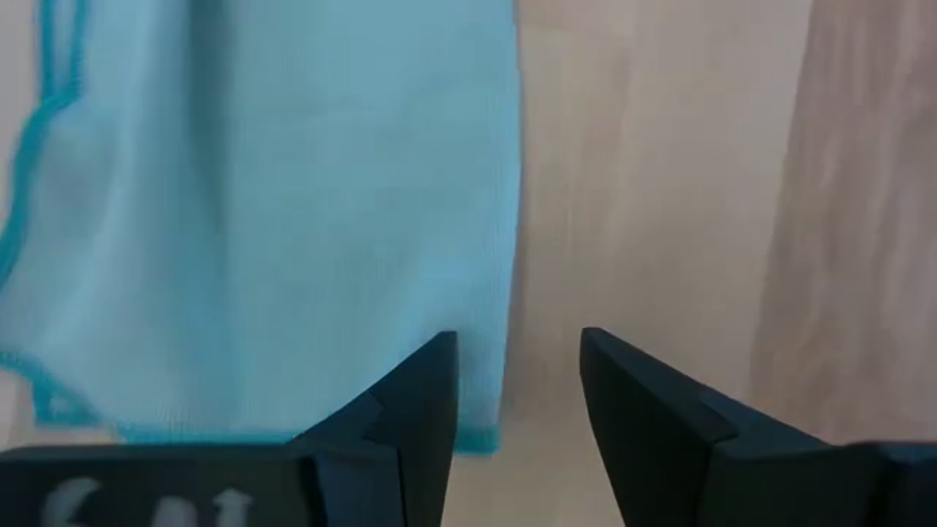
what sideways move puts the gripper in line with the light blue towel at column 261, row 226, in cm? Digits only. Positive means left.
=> +7.4
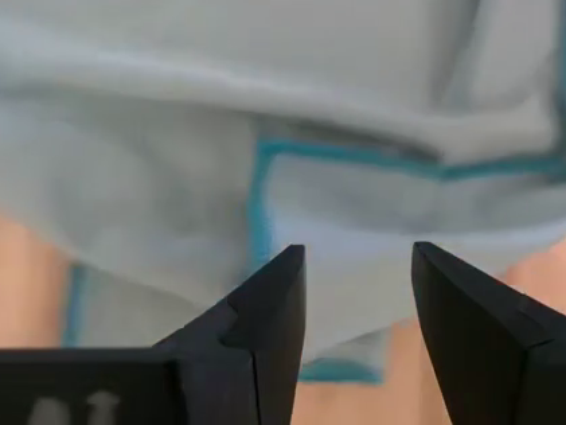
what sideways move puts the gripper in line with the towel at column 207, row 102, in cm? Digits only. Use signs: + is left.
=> +5.5
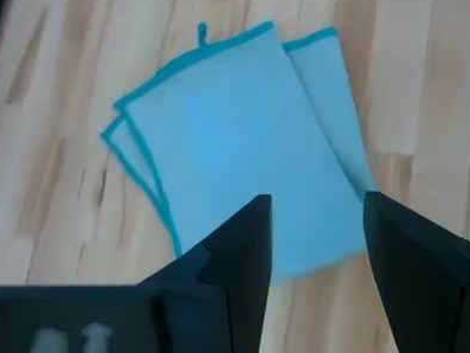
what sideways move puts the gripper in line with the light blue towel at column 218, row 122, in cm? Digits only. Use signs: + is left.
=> +6.4
